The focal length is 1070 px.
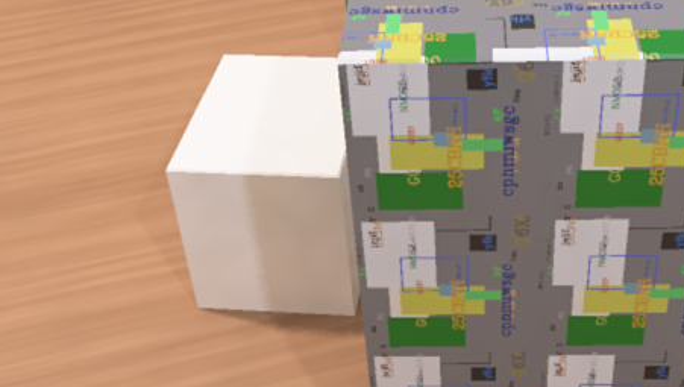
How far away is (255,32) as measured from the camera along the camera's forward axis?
608 millimetres

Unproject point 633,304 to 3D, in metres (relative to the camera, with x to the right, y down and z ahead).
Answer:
(0.082, 0.031, 0.296)

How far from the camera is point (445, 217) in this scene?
282 mm

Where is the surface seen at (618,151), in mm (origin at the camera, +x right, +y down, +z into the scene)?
(69, -11, 264)

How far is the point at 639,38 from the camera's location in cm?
25.4

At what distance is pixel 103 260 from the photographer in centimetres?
46.3

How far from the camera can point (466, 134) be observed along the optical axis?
0.265 meters

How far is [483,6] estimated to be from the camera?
0.272 m

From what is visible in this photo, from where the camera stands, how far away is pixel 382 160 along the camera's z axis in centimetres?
27.2

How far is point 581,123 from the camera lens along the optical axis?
0.854ft

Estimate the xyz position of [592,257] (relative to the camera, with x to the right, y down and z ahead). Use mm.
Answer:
(68, 17, 286)

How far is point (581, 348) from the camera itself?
308 mm
